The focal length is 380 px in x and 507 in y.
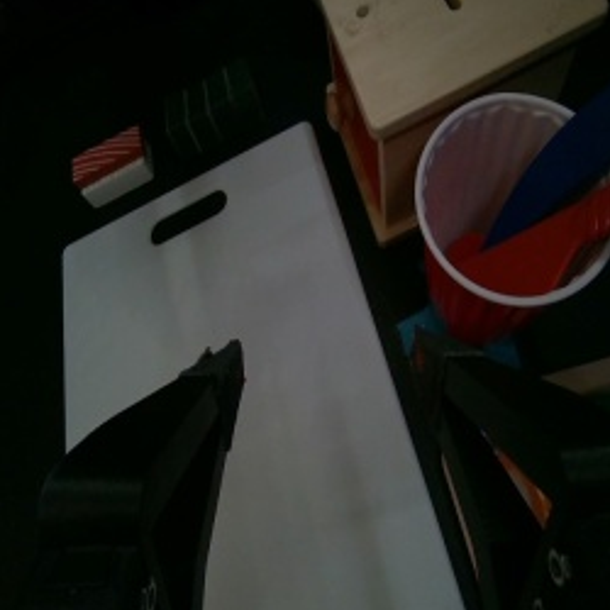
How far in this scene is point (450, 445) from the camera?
0.387 ft

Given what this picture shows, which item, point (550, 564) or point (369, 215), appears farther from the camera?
point (369, 215)

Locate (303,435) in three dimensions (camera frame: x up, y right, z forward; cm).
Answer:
(-7.5, -0.1, 29.4)

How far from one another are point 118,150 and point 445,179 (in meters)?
0.32

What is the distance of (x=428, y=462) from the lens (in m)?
0.27

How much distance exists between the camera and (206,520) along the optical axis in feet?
0.35

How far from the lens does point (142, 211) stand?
40.6 centimetres

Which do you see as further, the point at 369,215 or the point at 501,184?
the point at 369,215

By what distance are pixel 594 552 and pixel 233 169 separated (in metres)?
0.38

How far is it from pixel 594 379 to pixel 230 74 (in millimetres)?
373

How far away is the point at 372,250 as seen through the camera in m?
0.34

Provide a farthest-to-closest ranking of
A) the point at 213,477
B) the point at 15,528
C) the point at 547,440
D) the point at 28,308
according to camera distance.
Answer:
the point at 28,308 → the point at 15,528 → the point at 213,477 → the point at 547,440

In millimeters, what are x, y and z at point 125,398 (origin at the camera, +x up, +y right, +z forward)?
(-62, -158, 336)

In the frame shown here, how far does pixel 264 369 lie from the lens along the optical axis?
0.32 meters

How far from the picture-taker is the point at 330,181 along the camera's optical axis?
375mm

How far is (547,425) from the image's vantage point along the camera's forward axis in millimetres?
78

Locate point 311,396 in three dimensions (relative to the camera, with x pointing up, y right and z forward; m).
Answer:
(-0.055, 0.005, 0.305)

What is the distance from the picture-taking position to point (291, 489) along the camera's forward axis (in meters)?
0.28

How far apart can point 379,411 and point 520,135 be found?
0.17m

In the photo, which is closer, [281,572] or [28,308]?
[281,572]

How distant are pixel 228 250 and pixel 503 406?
31.1cm

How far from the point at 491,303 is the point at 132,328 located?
1.007 feet

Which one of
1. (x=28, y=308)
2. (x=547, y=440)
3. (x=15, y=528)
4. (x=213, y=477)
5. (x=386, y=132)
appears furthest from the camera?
(x=28, y=308)
